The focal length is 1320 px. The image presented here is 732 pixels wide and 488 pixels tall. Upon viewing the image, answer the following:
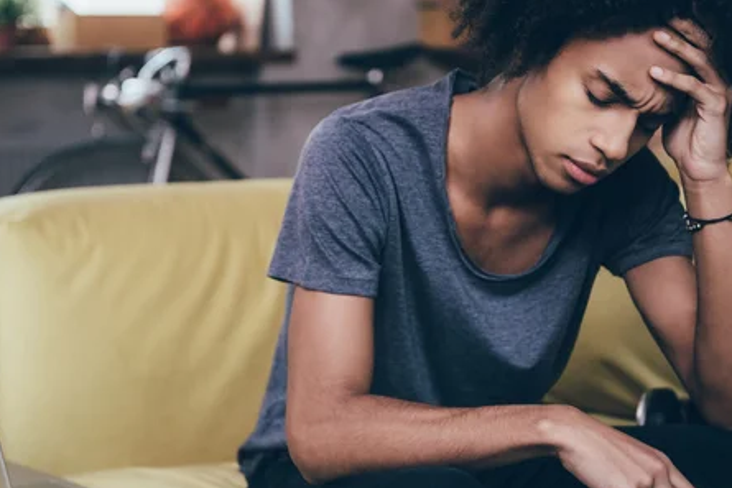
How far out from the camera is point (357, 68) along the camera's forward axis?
4.31 meters

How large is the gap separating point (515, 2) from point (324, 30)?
9.65 ft

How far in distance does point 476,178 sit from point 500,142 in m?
0.05

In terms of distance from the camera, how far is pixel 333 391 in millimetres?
1350

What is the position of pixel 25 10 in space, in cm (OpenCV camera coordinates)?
(-106, -73, 412)

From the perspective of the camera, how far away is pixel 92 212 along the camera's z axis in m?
1.89

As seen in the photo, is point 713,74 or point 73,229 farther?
point 73,229

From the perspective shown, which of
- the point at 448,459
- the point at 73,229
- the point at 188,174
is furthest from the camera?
the point at 188,174

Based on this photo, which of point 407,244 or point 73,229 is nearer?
point 407,244

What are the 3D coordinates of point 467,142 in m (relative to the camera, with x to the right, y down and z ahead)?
(0.12, -0.12, 1.52)

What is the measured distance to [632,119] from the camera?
1379mm

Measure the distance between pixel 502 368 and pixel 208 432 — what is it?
0.55m

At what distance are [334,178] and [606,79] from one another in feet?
1.01

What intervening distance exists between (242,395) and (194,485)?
20 centimetres

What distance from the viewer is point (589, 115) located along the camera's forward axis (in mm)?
1376

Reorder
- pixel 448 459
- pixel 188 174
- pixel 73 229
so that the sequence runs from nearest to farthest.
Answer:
pixel 448 459 < pixel 73 229 < pixel 188 174

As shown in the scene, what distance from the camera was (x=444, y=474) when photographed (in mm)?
1288

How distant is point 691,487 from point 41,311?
0.94m

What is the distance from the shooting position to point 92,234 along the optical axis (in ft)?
6.14

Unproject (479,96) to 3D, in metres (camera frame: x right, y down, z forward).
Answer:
(0.13, -0.17, 1.54)

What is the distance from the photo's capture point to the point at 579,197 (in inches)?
63.4

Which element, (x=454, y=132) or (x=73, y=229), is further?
(x=73, y=229)

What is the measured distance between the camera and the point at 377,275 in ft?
4.58
